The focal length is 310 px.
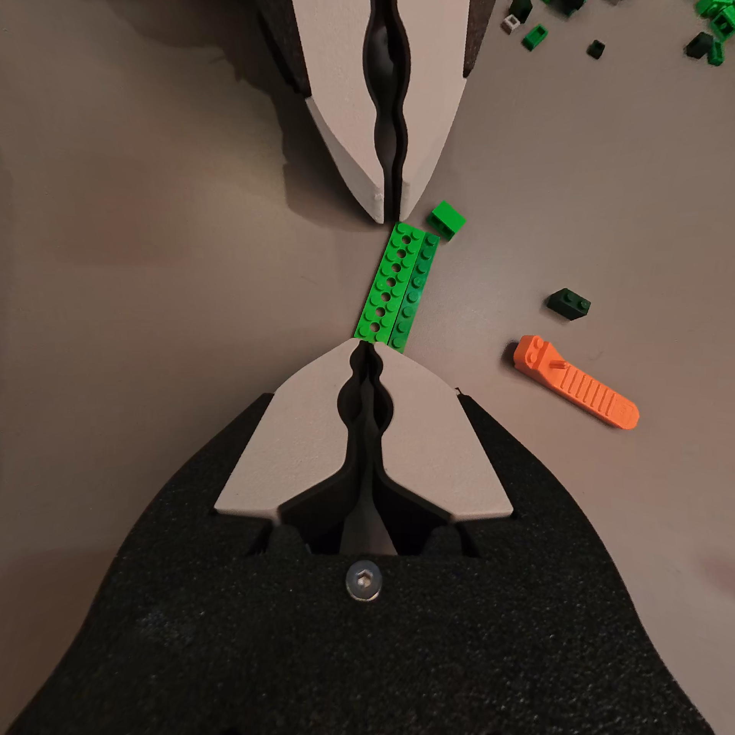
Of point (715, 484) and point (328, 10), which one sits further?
point (715, 484)

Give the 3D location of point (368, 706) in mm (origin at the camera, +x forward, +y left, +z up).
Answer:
(38, 0, -42)

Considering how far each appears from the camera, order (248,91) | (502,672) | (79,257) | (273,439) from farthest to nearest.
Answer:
(248,91)
(79,257)
(273,439)
(502,672)

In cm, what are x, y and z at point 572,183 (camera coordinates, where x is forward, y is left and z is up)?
(17.8, -11.8, 10.6)

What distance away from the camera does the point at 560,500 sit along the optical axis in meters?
0.066

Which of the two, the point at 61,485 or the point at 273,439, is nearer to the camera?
the point at 273,439

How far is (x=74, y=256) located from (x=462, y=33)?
0.178m

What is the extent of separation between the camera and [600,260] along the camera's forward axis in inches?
6.82

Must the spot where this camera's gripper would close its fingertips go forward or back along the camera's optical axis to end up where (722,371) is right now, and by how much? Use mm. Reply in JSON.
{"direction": "forward", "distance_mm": 31}

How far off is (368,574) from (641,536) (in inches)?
6.97

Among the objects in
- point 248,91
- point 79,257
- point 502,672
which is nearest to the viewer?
point 502,672

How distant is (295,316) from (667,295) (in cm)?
20.8

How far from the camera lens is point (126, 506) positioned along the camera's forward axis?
0.404 feet

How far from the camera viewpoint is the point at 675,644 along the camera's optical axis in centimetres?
14.8

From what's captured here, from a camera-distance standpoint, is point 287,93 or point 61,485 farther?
point 287,93

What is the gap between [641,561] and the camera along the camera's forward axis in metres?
0.151

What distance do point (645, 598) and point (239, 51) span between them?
1.115 feet

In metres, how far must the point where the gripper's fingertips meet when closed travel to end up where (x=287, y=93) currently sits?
0.139

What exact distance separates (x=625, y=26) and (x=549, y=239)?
16.9 cm

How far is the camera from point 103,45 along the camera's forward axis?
0.148 metres

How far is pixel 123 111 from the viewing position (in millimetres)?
145

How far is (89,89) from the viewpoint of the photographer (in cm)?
14.4

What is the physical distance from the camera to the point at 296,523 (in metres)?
0.065

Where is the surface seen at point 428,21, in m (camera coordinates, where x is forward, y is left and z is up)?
(0.109, -0.022, 0.123)

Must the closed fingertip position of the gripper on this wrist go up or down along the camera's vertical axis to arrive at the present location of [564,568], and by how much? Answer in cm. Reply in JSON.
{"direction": "down", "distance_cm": 4.5}

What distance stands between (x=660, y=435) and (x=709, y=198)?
15.4 centimetres

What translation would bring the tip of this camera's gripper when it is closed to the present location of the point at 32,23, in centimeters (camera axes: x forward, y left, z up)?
(0.1, 15.7, 15.1)
